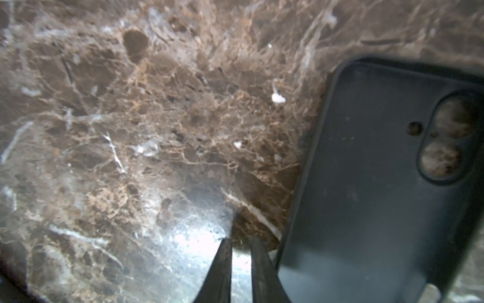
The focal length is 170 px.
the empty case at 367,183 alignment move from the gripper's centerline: Right 0.063 meters, then up 0.036 meters
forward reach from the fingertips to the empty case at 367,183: 0.006 meters
